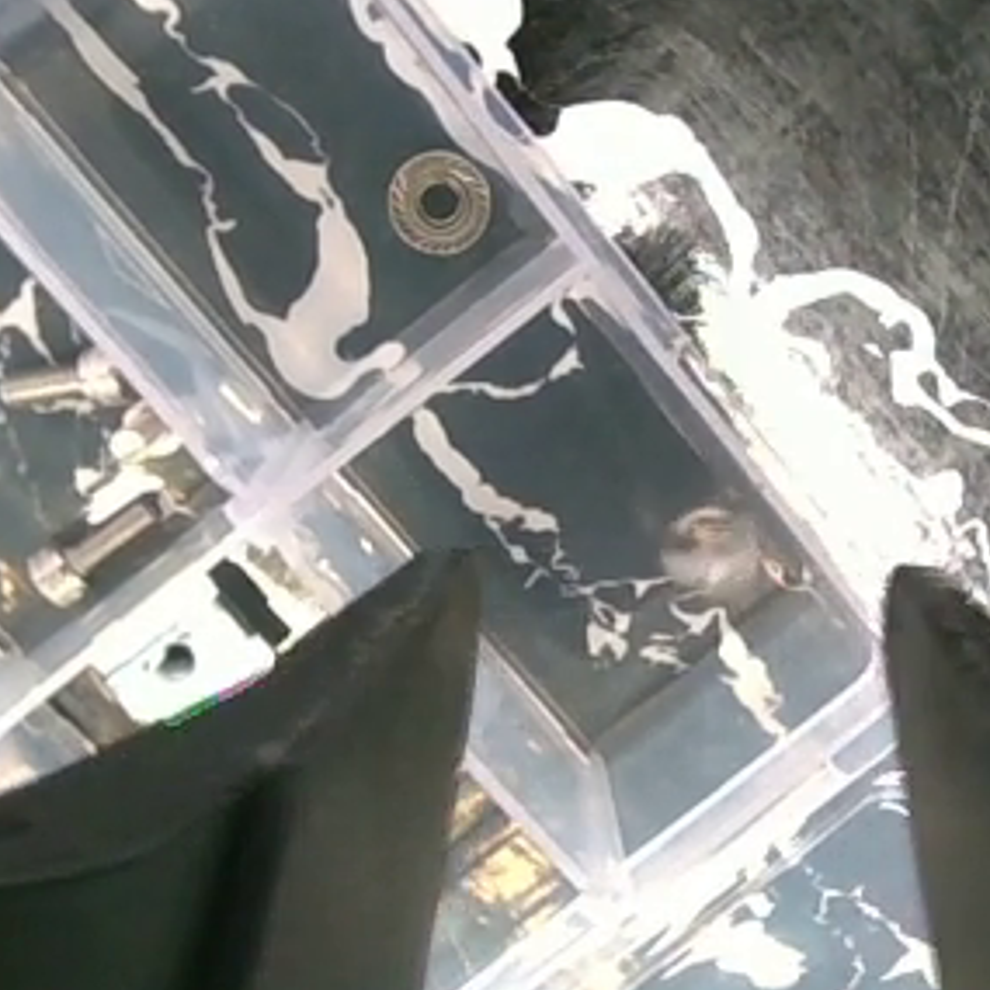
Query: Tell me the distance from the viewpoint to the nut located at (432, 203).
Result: 18cm
